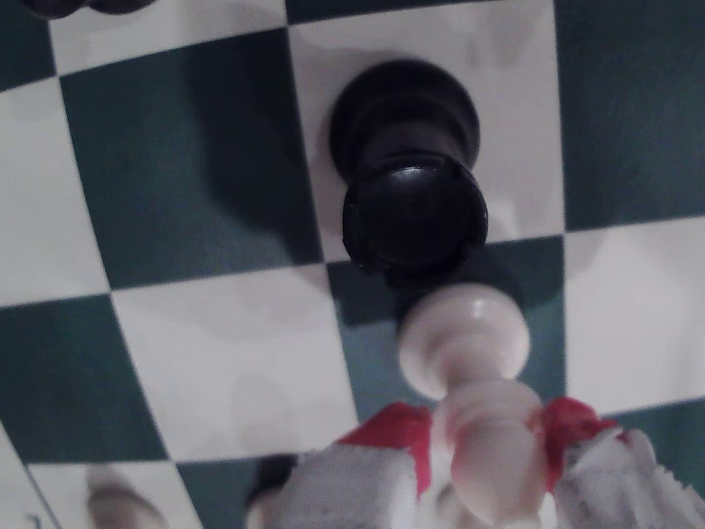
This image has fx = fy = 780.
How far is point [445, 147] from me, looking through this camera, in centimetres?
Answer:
9.1
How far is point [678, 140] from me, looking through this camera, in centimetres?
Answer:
11.0
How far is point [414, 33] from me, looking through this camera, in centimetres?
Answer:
10.4
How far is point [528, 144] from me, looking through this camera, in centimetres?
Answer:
11.1
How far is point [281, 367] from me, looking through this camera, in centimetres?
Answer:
13.1
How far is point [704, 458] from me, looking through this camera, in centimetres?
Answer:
14.0
